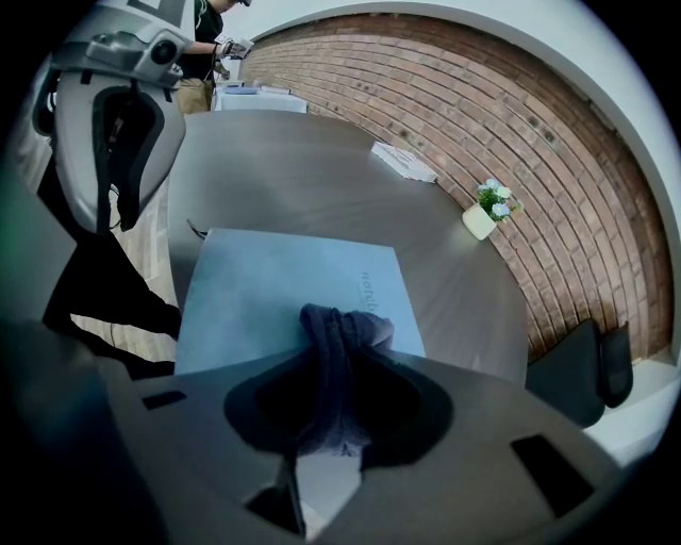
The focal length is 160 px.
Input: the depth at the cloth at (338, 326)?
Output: 10.7 cm or so.
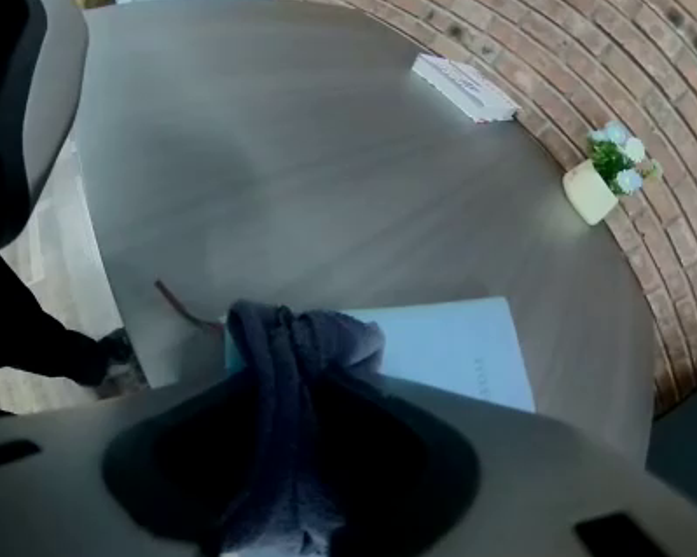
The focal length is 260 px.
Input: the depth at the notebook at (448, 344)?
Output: 17.7 cm or so.
